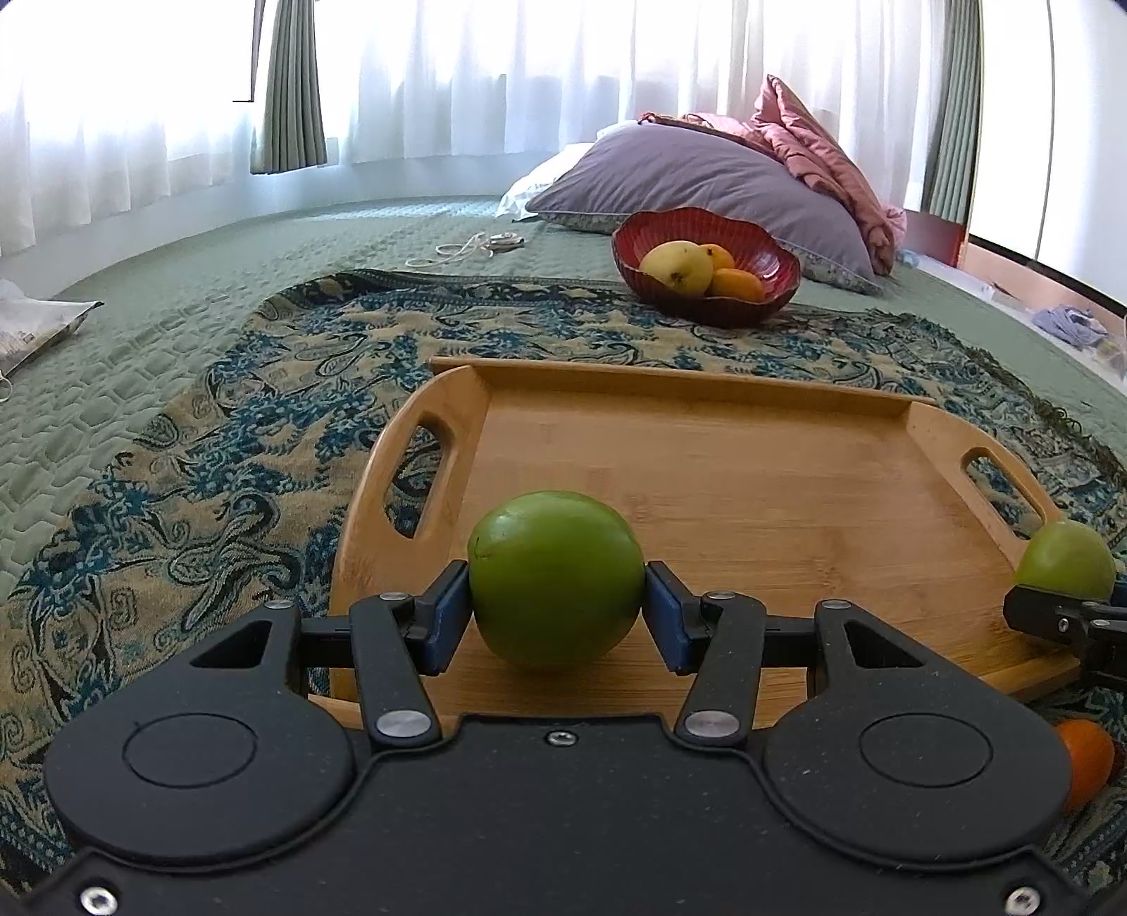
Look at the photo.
**Question:** In image coordinates, is the red bowl at [749, 243] located right or left of the patterned cloth at [220, 510]? Return JSON.
**Answer:** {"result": "right"}

**Question:** Looking at the red bowl at [749, 243], would the green apple at [557, 567] have to come closer to the camera or go farther from it to end up there? Return JSON.
**Answer:** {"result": "farther"}

**Question:** Hey, can you tell me if the green apple at [557, 567] is narrower than 2.4 centimeters? Return JSON.
**Answer:** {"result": false}

**Question:** When the green apple at [557, 567] is moved over to the wooden tray at [792, 494], does it end up farther from the camera or closer to it? Return JSON.
**Answer:** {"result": "farther"}

**Question:** If a person carried the red bowl at [749, 243] to the patterned cloth at [220, 510], would they be moving it farther from the camera or closer to the camera? Return JSON.
**Answer:** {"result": "closer"}

